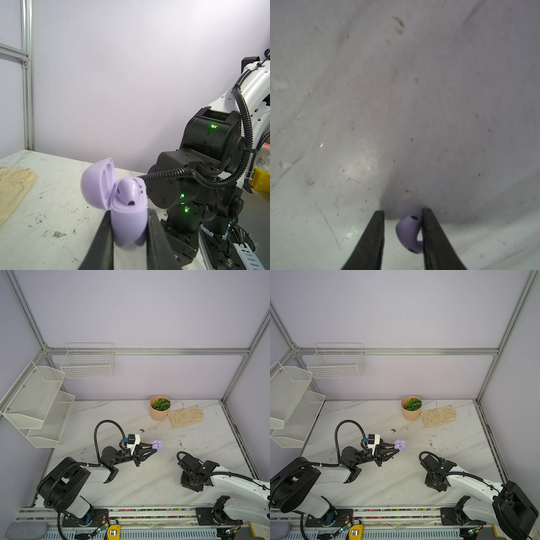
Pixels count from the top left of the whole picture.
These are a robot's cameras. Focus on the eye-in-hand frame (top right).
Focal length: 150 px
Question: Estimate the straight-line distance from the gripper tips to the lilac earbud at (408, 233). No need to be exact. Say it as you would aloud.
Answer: One centimetre

